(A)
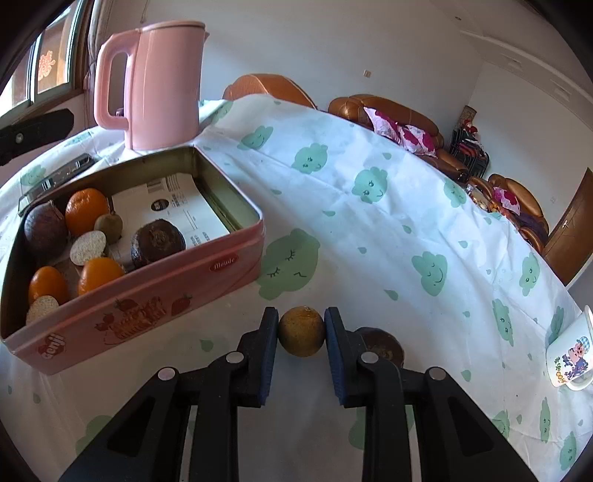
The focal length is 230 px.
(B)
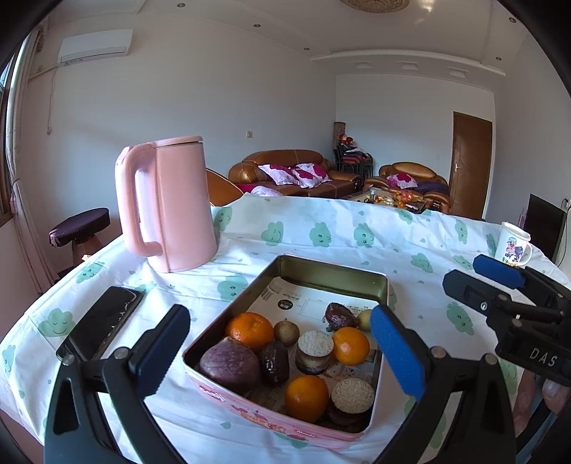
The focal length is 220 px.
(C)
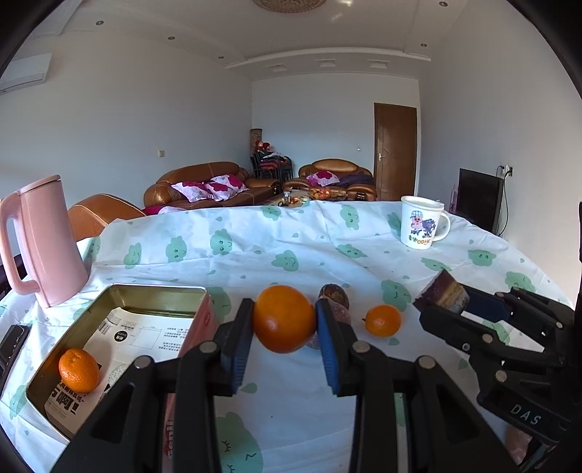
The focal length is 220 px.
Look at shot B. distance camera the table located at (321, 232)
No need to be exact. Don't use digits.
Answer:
Four hundred forty-three millimetres.
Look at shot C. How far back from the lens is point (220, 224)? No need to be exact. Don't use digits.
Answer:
Four hundred thirty-six millimetres.
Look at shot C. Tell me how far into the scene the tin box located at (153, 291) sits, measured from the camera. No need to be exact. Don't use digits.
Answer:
Two hundred twenty-seven millimetres.
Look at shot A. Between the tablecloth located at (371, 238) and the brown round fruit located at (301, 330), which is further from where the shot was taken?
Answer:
The tablecloth.
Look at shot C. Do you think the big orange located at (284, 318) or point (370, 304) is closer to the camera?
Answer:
The big orange located at (284, 318).
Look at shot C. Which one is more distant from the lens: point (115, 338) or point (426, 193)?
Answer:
Point (426, 193).
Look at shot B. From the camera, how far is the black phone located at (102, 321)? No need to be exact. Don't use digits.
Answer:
Two hundred one millimetres.
